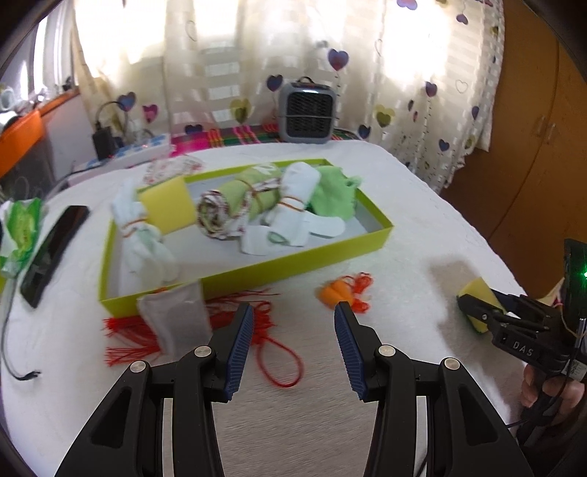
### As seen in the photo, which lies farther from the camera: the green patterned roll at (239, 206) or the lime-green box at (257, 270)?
the green patterned roll

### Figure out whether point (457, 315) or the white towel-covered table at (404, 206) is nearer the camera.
point (457, 315)

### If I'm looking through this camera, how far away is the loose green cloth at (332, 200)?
22.7cm

